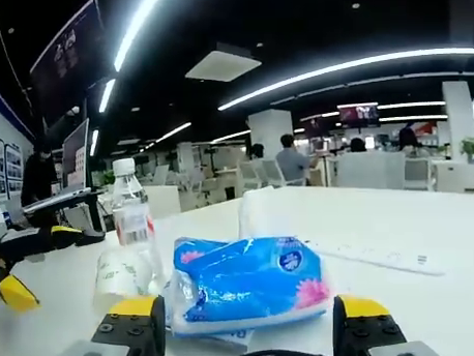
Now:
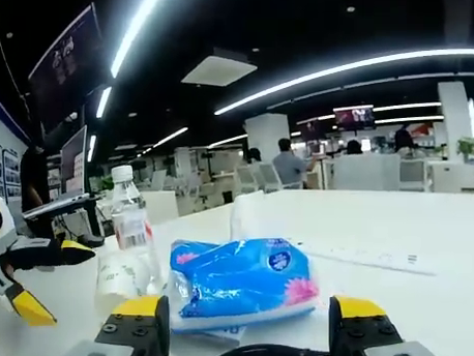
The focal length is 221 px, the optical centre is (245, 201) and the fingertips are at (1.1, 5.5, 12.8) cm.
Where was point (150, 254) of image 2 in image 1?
[151, 250]
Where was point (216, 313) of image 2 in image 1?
[224, 316]
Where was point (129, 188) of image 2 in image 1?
[131, 182]
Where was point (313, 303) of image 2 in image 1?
[324, 306]
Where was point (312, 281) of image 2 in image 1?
[323, 282]
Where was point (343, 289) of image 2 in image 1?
[348, 287]
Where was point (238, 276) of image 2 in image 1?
[247, 277]
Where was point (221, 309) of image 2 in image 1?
[229, 313]
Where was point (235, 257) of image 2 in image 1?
[244, 256]
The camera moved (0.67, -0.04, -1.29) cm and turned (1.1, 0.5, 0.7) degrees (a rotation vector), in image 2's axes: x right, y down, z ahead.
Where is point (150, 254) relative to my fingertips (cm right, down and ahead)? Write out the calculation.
Match in image 1: (151, 250)
Lens distortion: too large to triangulate
Estimated depth ≈ 28.8 cm
Right of the camera ≈ -13.6 cm
Down from the camera ≈ 7.5 cm
Offset = (right, down, depth) - fingertips = (-13.6, 7.5, 28.8) - (1.1, 5.5, 12.8) = (-14.7, 2.0, 16.0) cm
Is that point where the fingertips would close? no
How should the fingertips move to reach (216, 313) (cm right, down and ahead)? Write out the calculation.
Match in image 1: (224, 316)
Lens distortion: too large to triangulate
Estimated depth ≈ 15.5 cm
Right of the camera ≈ -2.3 cm
Down from the camera ≈ 8.7 cm
Offset = (right, down, depth) - fingertips = (-2.3, 8.7, 15.5) - (1.1, 5.5, 12.8) = (-3.4, 3.2, 2.7) cm
Is that point where the fingertips would close? no
